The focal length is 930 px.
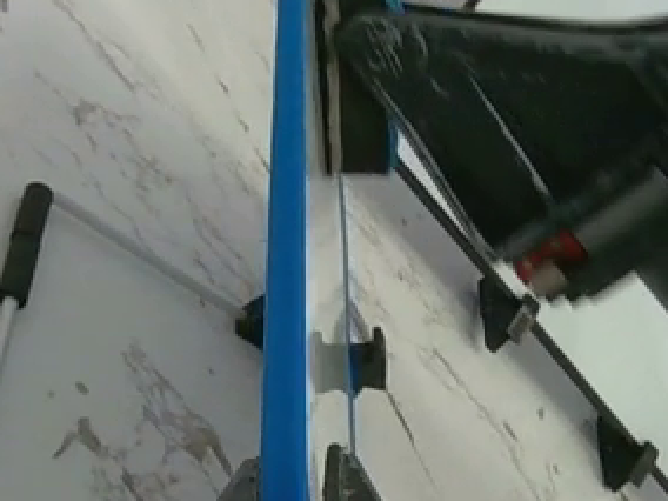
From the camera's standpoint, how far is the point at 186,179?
1.379 ft

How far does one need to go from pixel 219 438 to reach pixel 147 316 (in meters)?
0.054

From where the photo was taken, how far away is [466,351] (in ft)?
1.807

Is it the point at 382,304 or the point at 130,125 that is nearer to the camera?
the point at 130,125

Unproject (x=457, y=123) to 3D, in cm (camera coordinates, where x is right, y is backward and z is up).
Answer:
(3.4, -26.4, 3.5)

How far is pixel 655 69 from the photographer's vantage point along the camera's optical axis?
235 millimetres

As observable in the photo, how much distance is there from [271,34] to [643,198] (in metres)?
0.377

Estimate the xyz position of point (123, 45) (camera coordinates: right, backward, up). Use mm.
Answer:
(-99, -441, 95)

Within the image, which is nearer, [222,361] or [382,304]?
[222,361]

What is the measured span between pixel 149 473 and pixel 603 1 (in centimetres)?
46.1

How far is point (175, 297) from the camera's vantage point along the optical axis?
369 millimetres

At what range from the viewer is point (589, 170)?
0.251 m

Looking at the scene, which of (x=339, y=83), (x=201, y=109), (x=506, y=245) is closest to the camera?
(x=506, y=245)

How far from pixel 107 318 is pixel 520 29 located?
0.571 feet

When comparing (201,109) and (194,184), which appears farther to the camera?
(201,109)

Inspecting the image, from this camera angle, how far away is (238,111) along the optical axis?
494 millimetres

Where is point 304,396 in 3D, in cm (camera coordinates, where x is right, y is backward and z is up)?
(-0.4, -11.9, -1.9)

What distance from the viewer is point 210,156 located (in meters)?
0.448

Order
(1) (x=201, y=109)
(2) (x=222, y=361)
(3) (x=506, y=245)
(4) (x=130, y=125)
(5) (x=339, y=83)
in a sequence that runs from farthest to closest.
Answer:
(1) (x=201, y=109), (4) (x=130, y=125), (2) (x=222, y=361), (5) (x=339, y=83), (3) (x=506, y=245)

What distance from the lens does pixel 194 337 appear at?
1.195ft

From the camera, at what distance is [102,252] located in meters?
0.349

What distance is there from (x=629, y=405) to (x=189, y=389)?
366 millimetres

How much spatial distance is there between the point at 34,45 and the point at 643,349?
43.1cm
